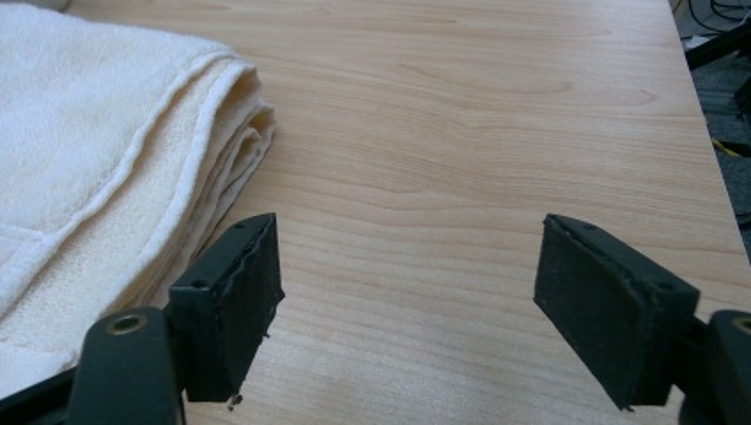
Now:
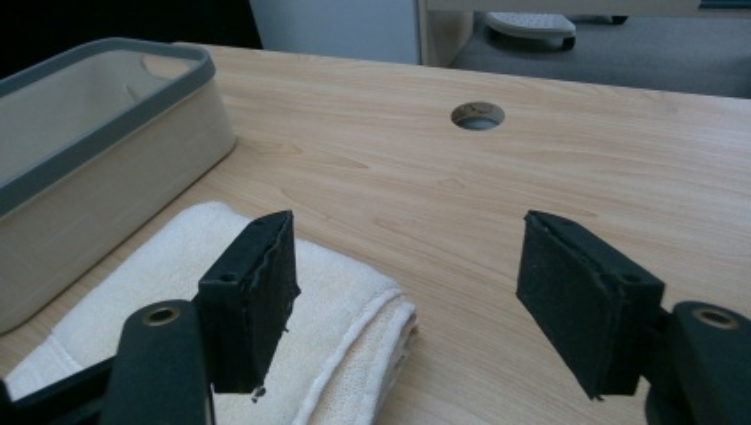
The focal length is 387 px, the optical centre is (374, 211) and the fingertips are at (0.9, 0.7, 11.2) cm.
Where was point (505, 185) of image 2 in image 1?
[371, 7]
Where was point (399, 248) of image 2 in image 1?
[264, 69]
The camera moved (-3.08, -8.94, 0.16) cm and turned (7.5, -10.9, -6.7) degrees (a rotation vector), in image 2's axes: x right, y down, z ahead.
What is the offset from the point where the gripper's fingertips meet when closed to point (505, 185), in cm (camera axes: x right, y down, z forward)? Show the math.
In image 1: (371, 7)
Lens distortion: small
Corrected for the turn = (371, 7) rotated by (-7.5, 10.9, 6.7) degrees = (464, 69)
Shift in y = 69 − 185 = -116 px
Pixels from centre = 69 − 211 = -142 px
Depth = (focal length × move down − pixels from centre × move ahead) ÷ shift = (387 × (-8.94) − (-142) × 0.16) ÷ (-116) = (-3459.78 − (-22.72)) ÷ (-116) = -3437.06 ÷ (-116) = 29.6 cm
Right of the camera = (x − centre x) × depth ÷ focal length = (505 − 374) × 29.6 ÷ 387 = 10.0 cm
Down from the camera = (y − centre y) × depth ÷ focal length = (185 − 211) × 29.6 ÷ 387 = -2.0 cm
From the fingertips = (right, down, depth) − fingertips = (10.0, -2.0, 29.6) − (0.9, 0.7, 11.2) = (9.1, -2.7, 18.4) cm
Between the fingers? no
